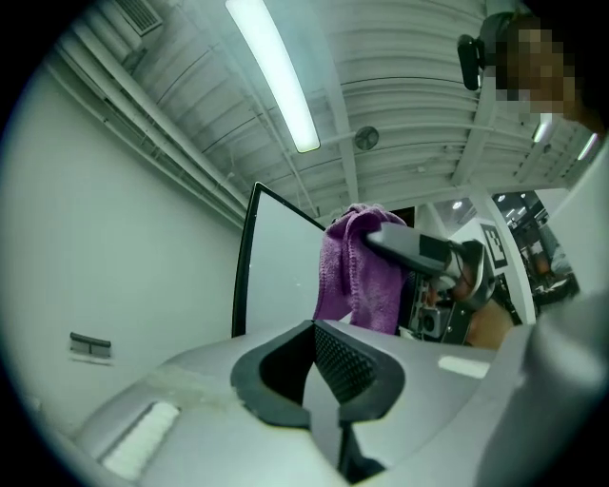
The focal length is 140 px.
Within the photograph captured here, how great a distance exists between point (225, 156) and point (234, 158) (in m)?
0.111

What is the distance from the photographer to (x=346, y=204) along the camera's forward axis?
6.630 ft

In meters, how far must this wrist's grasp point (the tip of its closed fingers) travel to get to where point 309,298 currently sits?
0.276

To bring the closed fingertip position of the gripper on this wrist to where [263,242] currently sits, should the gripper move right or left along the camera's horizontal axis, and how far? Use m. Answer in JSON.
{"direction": "left", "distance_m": 0.114}

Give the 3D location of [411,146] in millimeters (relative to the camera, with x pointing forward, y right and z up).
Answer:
(1251, 1156, 1154)

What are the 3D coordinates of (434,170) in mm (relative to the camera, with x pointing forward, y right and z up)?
(1498, 1724, 1072)

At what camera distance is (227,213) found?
1600 mm

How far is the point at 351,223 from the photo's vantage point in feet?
0.408

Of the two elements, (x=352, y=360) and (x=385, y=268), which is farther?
(x=385, y=268)

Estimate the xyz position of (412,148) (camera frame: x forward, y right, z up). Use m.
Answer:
(1.282, 1.191, 1.156)

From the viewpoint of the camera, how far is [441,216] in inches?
71.36

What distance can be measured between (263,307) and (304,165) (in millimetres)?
1646

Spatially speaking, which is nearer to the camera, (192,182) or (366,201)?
(192,182)

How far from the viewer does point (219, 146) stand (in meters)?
1.166

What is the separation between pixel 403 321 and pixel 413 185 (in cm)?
234.2

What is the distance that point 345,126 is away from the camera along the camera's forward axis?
0.972 m

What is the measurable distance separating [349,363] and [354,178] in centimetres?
172.4

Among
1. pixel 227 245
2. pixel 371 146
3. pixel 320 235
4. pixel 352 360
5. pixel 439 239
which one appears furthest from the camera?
pixel 227 245

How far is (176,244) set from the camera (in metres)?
1.093

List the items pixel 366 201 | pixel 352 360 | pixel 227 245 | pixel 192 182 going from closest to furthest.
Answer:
pixel 352 360
pixel 192 182
pixel 227 245
pixel 366 201

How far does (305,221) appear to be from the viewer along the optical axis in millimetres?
486

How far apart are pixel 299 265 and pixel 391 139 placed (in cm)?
172.2

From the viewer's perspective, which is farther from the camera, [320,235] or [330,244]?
[320,235]

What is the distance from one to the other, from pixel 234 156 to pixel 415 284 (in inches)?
71.88

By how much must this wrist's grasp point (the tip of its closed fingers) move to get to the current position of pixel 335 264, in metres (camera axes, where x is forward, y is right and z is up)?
(0.025, 0.016, 0.037)

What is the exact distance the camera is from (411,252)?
0.351ft

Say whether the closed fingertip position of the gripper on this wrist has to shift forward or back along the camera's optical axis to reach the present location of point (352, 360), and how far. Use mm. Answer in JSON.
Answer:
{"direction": "back", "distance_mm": 46}
